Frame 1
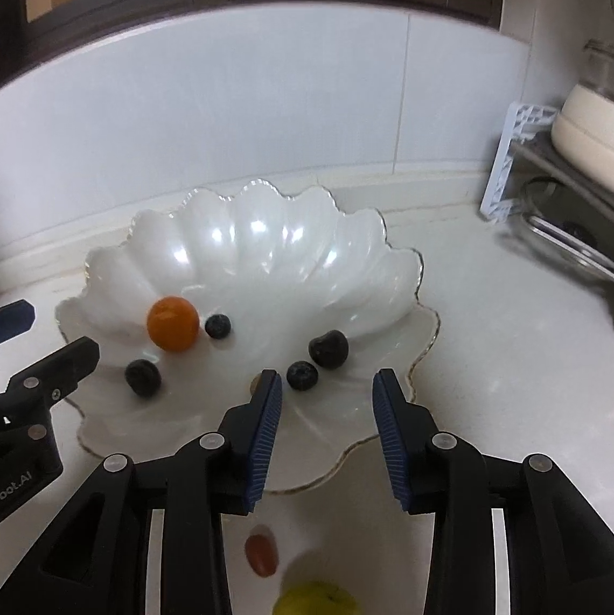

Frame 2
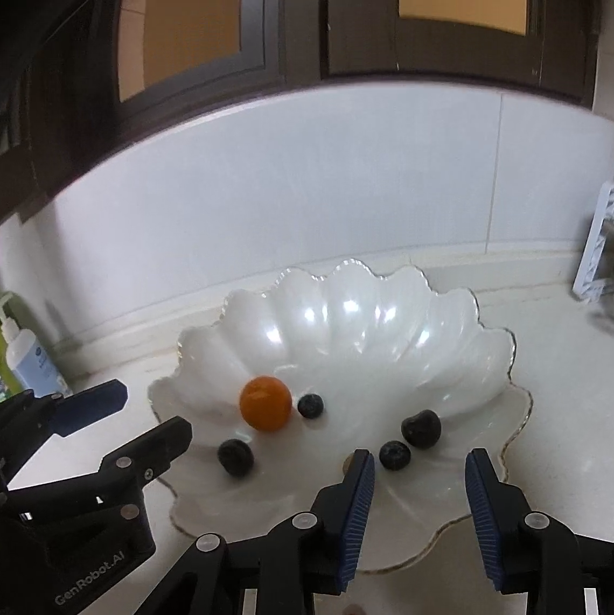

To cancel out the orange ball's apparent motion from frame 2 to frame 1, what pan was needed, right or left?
Left.
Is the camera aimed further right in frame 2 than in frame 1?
No.
